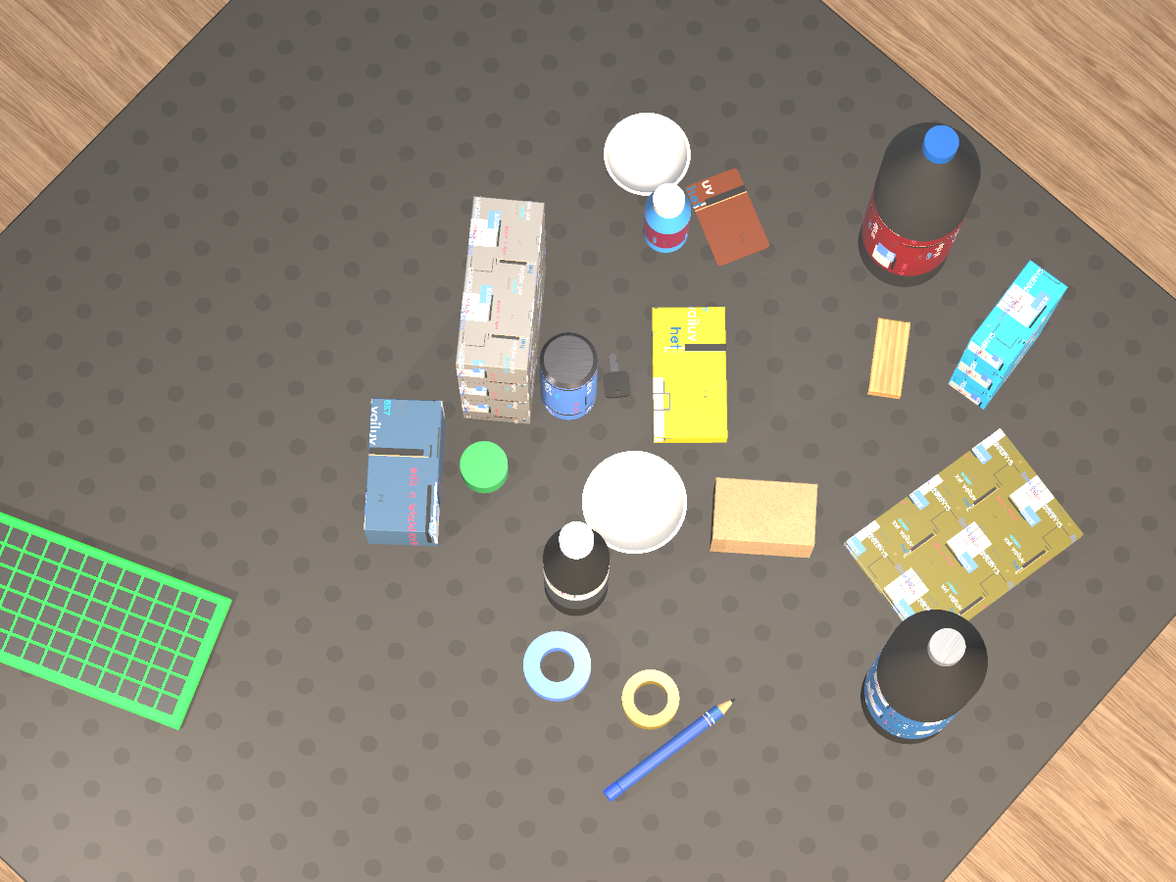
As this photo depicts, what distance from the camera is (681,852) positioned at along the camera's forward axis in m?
2.824

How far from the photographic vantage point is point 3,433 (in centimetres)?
290.7

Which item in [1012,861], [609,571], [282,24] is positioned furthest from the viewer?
[1012,861]

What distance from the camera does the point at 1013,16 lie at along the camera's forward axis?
3.979 metres

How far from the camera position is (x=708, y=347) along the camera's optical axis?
290.4 centimetres

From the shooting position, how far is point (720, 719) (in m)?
2.851

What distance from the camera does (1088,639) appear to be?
112.96 inches

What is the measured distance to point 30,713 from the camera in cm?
284.8

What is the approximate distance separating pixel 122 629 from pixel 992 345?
0.844 metres

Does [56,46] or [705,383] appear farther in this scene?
[56,46]

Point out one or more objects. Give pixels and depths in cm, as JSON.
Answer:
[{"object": "box", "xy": [405, 471], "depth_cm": 283.0}]

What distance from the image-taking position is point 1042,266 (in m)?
2.948

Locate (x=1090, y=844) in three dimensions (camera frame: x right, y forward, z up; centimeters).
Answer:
(61.3, 374.6, -49.3)

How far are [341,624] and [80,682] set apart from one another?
9.70 inches

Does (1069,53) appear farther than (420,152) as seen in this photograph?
Yes

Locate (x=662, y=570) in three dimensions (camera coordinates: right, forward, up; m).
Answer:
(0.070, 2.881, -0.122)

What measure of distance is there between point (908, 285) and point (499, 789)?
2.033 feet

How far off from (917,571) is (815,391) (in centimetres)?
20.0
